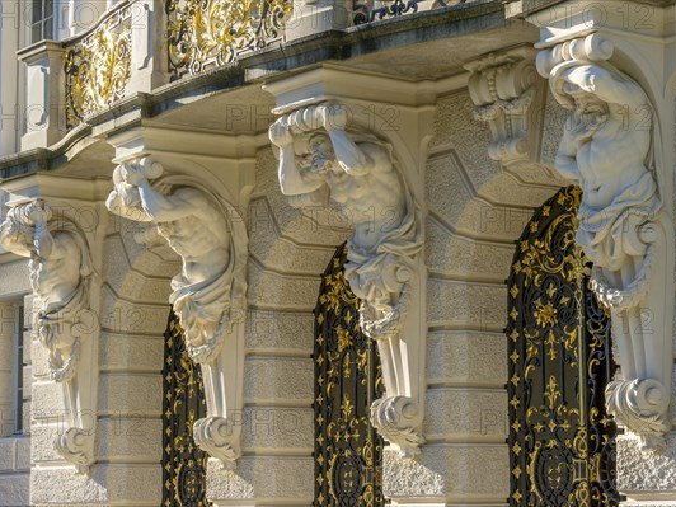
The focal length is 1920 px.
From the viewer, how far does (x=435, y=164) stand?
15276 millimetres

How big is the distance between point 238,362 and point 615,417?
5256 mm

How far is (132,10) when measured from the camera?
17.1 metres

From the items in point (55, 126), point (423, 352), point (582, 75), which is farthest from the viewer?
point (55, 126)

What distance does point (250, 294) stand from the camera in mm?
17240

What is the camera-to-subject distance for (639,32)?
499 inches

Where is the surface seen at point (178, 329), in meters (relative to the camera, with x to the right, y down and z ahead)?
(-1.59, 0.76, 19.18)

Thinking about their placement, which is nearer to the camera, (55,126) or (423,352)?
(423,352)

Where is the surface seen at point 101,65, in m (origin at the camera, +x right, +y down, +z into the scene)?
(-2.21, -1.75, 17.94)

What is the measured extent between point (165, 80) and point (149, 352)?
3764 millimetres

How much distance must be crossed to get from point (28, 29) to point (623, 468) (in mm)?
11638

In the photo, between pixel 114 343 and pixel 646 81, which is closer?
pixel 646 81

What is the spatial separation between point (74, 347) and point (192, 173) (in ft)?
9.45

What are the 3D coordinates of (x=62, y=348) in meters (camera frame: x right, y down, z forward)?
(-2.73, 0.95, 19.13)

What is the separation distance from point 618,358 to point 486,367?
2483 mm

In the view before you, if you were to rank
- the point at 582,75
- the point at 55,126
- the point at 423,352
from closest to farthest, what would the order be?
the point at 582,75 → the point at 423,352 → the point at 55,126

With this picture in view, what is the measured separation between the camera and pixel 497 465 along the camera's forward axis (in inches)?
598

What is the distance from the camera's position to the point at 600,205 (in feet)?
41.8

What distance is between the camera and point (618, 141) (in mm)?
12699

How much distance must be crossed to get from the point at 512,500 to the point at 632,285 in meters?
3.14

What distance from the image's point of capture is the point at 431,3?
13.7m

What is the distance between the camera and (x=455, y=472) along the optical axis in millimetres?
14924

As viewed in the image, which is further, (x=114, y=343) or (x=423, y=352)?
(x=114, y=343)
